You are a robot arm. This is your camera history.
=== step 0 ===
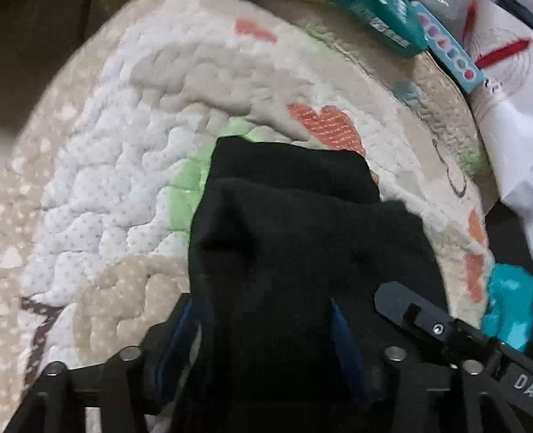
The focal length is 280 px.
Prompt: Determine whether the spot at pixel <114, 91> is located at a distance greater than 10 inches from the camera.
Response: no

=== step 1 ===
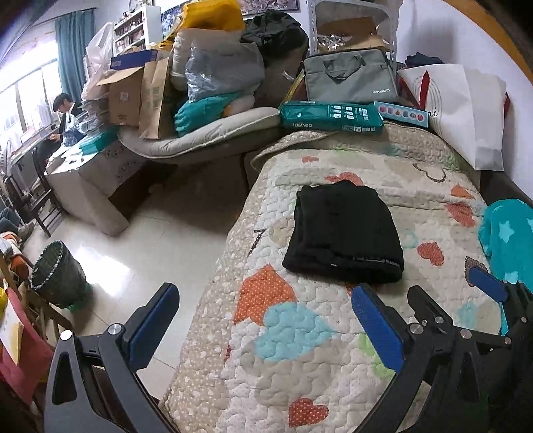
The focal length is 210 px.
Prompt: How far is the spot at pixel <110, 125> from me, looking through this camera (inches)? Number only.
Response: 29

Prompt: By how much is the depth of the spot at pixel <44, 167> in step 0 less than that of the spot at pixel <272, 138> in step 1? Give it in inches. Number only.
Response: 20

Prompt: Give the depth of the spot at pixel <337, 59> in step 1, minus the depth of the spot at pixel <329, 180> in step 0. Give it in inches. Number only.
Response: 18

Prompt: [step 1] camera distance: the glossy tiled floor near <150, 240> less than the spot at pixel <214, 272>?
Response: no

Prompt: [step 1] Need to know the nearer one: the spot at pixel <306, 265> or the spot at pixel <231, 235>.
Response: spot at pixel <306, 265>

